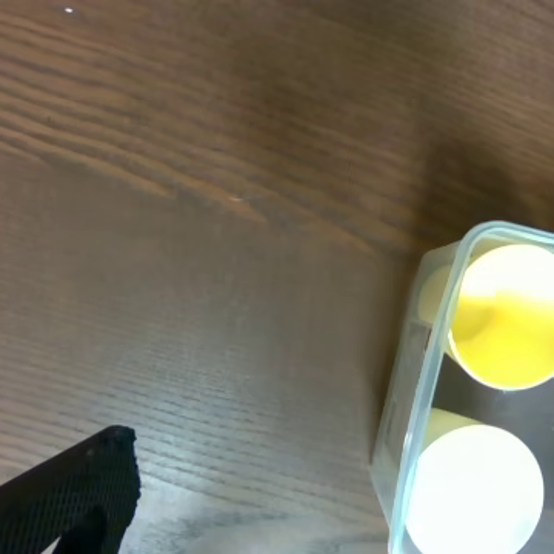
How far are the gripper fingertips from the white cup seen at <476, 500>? The white cup seen at <476, 500> lies roughly 7.5 inches from the fingertips.
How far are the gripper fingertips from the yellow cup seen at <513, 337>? The yellow cup seen at <513, 337> lies roughly 9.5 inches from the fingertips.
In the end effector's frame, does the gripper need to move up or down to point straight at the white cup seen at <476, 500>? In the end effector's frame, the vertical direction toward the white cup seen at <476, 500> is down.
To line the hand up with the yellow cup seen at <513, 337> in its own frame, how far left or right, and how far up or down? The in-plane displacement from the gripper axis to the yellow cup seen at <513, 337> amounts to 4.0 inches to the right and 3.9 inches down.
